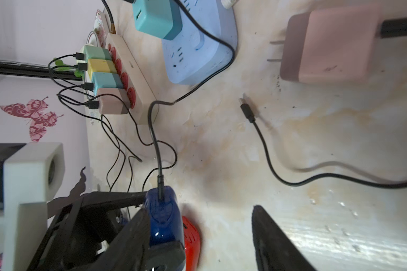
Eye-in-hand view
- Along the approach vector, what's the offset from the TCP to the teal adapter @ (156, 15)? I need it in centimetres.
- Looks like 14.4 cm.
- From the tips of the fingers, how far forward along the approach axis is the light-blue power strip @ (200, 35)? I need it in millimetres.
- 132 mm forward.
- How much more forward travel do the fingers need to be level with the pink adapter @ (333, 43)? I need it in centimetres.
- That'd be 5.1 cm.
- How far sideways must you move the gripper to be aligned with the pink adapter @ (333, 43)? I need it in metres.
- Should be 0.078 m to the right.
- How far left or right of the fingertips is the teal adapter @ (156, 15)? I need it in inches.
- It comes to 1.8 in to the left.
